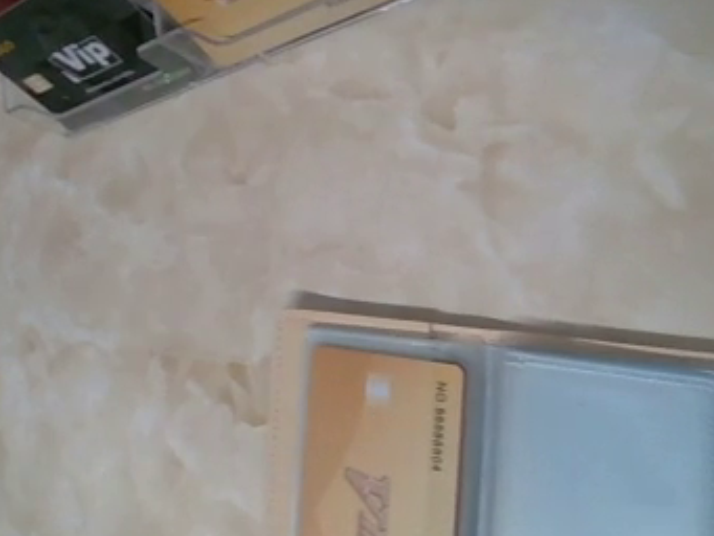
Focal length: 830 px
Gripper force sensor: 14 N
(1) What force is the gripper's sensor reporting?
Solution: 14 N
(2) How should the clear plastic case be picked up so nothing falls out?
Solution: Keep it level and grip gently
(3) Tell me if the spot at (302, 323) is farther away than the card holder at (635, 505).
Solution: yes
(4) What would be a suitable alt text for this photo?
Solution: Cards in holders lie on a beige marbled surface.
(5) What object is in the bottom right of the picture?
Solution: An open card wallet
